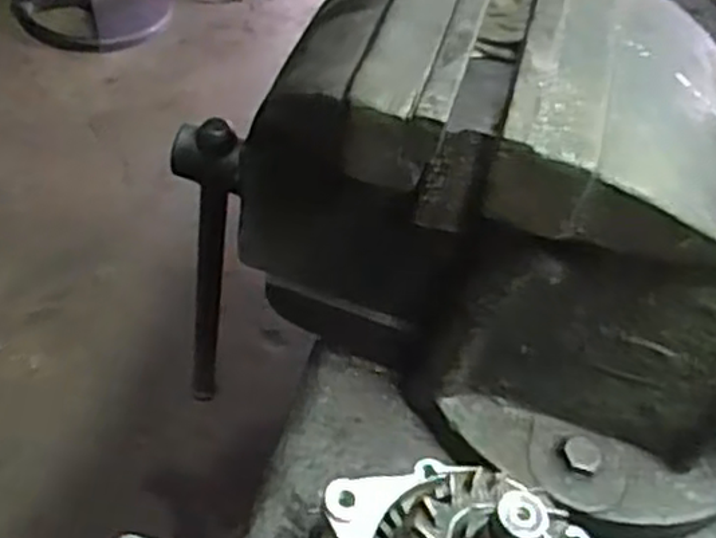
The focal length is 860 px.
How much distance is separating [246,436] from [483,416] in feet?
3.159

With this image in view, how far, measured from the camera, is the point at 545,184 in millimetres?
417

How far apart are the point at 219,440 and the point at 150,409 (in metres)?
0.156

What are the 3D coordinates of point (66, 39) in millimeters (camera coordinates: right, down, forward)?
(-788, -622, 2220)

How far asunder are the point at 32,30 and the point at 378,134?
2.118 meters

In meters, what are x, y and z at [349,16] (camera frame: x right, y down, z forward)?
(-0.006, -0.145, 0.490)

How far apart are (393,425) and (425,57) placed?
27.7cm

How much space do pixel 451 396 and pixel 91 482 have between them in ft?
3.361

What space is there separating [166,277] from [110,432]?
13.47 inches

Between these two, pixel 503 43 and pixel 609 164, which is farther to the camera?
pixel 503 43

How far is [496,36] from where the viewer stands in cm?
91.6

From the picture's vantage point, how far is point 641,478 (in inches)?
22.67

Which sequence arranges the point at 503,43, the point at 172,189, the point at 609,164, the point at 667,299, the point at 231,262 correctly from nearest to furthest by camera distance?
1. the point at 609,164
2. the point at 667,299
3. the point at 503,43
4. the point at 231,262
5. the point at 172,189

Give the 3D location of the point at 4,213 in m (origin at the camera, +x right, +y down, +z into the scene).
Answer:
(-0.793, -0.123, 1.846)

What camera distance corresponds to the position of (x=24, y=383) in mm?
1552

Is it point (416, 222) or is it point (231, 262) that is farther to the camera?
point (231, 262)

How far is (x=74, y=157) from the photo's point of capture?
6.339 ft

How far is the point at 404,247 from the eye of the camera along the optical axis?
564 millimetres

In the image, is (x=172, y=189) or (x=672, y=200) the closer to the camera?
(x=672, y=200)

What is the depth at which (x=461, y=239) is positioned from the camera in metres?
0.544

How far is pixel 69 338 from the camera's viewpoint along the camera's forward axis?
1660mm

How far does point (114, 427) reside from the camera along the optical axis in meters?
1.539

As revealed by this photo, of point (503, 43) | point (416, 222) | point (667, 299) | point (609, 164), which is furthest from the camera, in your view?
point (503, 43)
